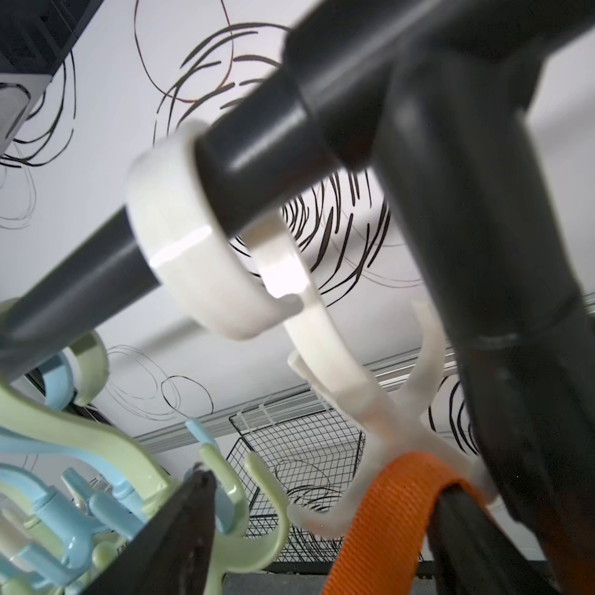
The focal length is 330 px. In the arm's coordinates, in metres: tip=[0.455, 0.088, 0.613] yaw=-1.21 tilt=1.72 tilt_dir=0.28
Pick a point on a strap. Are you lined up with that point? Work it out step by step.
Strap: pixel (375, 566)
Where the gripper would land if it went straight down: (322, 485)
Offset right in the picture ≈ 0.011 m
Offset up in the picture ≈ -0.022 m
Picture right, in the arm's axes = (cos(yaw), sin(yaw)) = (cos(-1.21), sin(-1.21)) = (0.353, -0.936)
Picture up, in the arm's axes = (-sin(yaw), cos(yaw)) = (0.936, 0.353)
Move = offset right × picture right + offset up × picture up = 0.011 × (0.353, -0.936) + (-0.022) × (0.936, 0.353) = (-0.017, -0.018) m
New position = tip + move = (0.455, 0.088) + (-0.017, -0.018) = (0.438, 0.070) m
Distance to move = √((-0.017)² + (-0.018)²) = 0.025 m
Lined up (within 0.02 m)? 0.025 ≥ 0.02, so no
